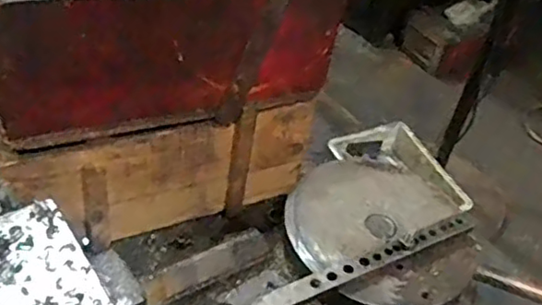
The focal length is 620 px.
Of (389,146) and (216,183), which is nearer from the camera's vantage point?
(216,183)

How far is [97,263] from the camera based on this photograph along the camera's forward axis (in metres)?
0.554

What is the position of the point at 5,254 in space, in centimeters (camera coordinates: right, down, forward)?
(-20.2, 7.8, 47.3)

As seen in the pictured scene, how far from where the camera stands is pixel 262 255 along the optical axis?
0.605 m

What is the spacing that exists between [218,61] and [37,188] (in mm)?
225

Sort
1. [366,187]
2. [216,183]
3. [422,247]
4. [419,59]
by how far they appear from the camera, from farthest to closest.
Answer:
[419,59] > [216,183] > [366,187] > [422,247]

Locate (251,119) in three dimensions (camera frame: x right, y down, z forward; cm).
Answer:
(-2.2, -3.7, 70.4)

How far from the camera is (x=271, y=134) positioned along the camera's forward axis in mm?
745

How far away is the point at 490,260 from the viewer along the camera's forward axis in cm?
181.3

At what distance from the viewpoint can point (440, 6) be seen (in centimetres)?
259.2

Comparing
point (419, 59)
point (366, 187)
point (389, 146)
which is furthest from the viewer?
point (419, 59)

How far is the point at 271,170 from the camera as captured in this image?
796 millimetres

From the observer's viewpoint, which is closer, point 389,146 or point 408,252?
point 408,252

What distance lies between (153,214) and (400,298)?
31.5 cm

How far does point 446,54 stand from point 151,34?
2.190 m

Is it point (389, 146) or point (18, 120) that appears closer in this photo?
point (18, 120)

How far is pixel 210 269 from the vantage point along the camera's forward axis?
58.3 centimetres

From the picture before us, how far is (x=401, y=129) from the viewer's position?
0.886m

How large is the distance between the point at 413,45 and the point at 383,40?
0.227m

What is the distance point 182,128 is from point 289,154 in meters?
0.167

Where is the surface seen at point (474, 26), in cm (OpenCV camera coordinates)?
(83.7, -52.0, 258.3)

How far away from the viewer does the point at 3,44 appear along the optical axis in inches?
20.52

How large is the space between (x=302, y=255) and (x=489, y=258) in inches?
54.24
